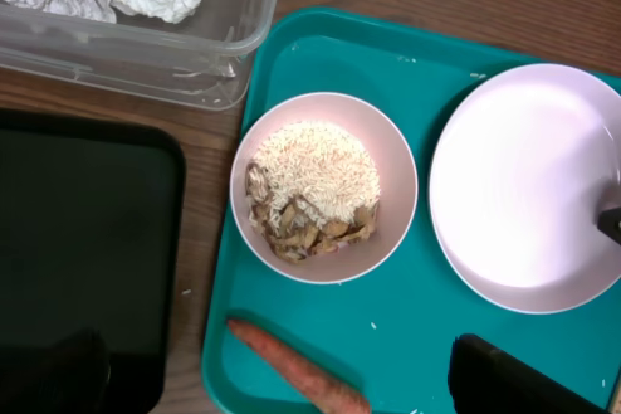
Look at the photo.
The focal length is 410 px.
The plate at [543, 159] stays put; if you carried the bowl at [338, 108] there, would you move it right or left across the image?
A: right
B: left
A
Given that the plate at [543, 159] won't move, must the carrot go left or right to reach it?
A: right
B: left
A
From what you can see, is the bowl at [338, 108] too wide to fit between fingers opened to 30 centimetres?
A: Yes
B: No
B
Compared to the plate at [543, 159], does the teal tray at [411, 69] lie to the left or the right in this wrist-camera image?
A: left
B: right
A
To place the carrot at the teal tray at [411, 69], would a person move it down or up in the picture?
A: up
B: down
A
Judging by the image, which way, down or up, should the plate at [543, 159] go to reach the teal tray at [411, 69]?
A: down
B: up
B
